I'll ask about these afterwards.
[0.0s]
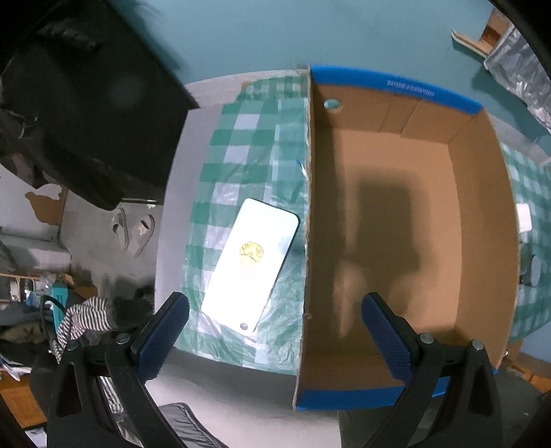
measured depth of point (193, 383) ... 585 mm
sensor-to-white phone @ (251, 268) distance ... 251 mm
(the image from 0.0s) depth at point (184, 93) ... 720 mm
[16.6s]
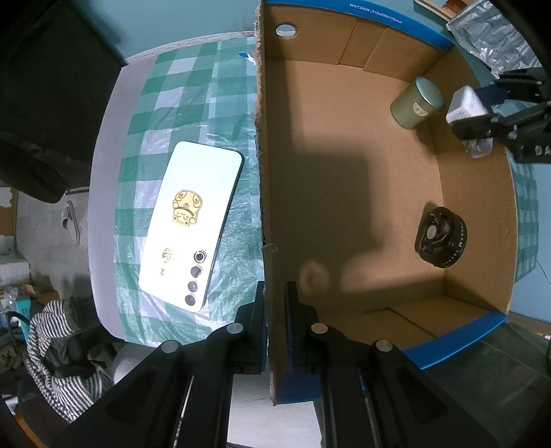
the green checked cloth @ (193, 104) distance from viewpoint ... 193 mm
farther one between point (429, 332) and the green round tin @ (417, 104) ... the green round tin @ (417, 104)
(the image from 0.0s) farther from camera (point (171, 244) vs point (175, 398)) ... point (175, 398)
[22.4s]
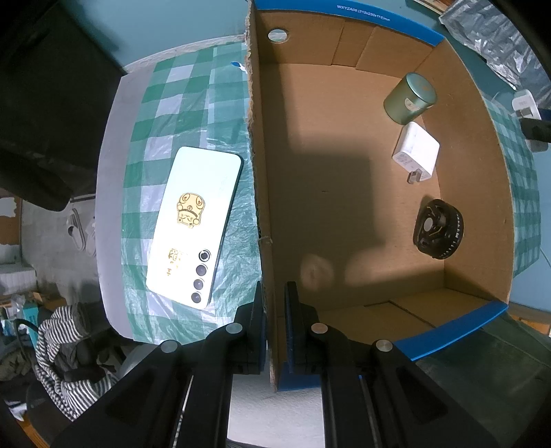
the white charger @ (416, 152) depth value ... 176 mm
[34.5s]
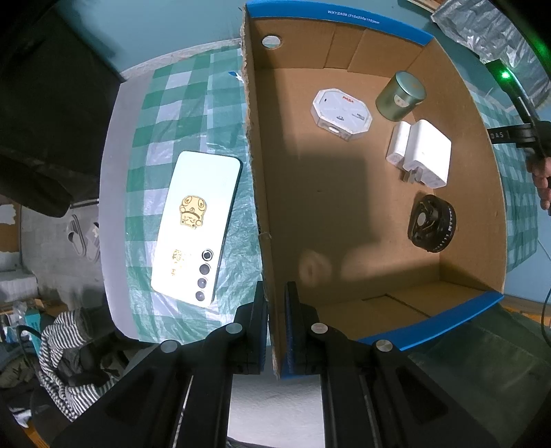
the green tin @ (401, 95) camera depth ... 162 mm
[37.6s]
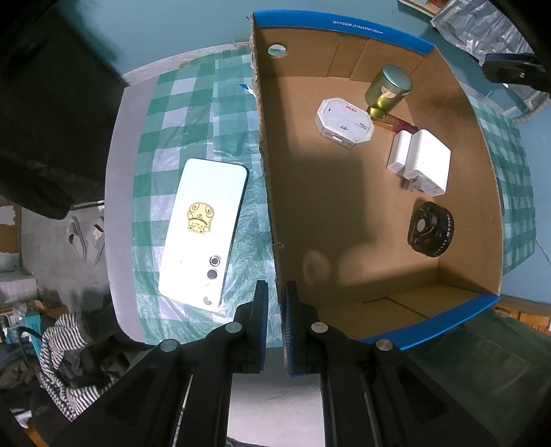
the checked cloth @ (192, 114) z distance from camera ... 224 mm
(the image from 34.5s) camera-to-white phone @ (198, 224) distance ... 209 mm
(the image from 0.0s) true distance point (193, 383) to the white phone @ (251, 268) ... 662 mm
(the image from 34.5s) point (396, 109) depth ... 187 mm
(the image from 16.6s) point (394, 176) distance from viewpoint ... 198 mm
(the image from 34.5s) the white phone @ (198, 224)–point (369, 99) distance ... 262 mm
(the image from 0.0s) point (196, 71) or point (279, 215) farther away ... point (196, 71)
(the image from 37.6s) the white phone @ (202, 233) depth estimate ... 216 mm
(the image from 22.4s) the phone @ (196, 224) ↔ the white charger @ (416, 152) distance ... 243 mm
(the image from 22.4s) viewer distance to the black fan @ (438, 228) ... 161 mm
